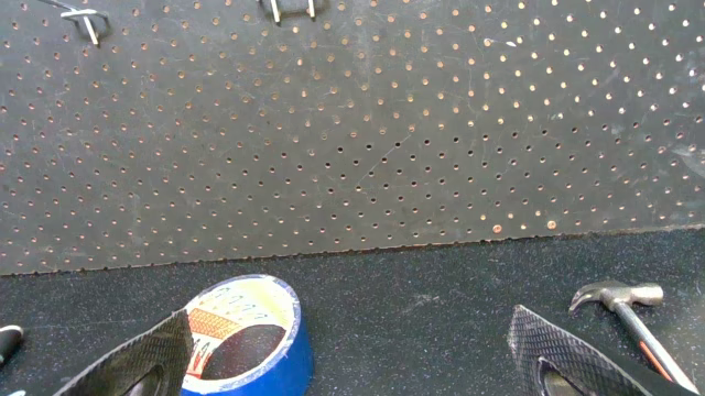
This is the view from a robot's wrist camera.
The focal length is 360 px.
Should someone push the blue tape roll at pixel <243, 337> rightward, as the camera sees it, to bring it within the gripper's reach?
a) yes
b) no

a

Would panning the wrist camera slightly left bring the hammer at pixel <624, 310> nearer the image centre?
a) no
b) yes

a

If the aim is to nudge the hammer at pixel <624, 310> so it ends up nearer the blue tape roll at pixel <243, 337>, should the gripper contact the hammer at pixel <624, 310> on its left or right side from the camera's perspective?
a) right
b) left

a

